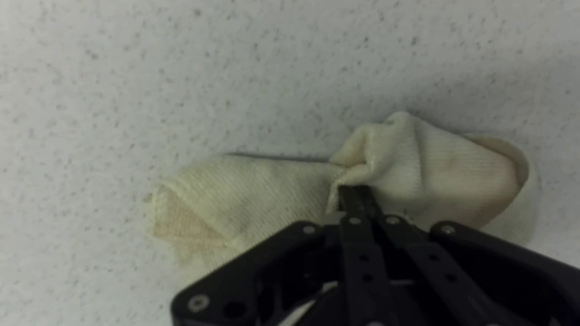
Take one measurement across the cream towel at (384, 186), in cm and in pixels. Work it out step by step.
Real size ≈ 18.8 cm
Endpoints: (152, 211), (535, 170)
Size in the image = √((535 - 152)² + (211 - 170)²) = 385 px
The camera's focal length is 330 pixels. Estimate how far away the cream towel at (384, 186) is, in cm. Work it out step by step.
Distance from the camera = focal length × real size / size in the image = 330 × 18.8 / 385 = 16.1 cm
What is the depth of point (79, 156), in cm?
15.6
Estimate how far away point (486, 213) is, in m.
0.166
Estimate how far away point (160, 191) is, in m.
0.164
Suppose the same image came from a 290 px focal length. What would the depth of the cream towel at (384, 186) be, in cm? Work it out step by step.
Distance from the camera = focal length × real size / size in the image = 290 × 18.8 / 385 = 14.2 cm
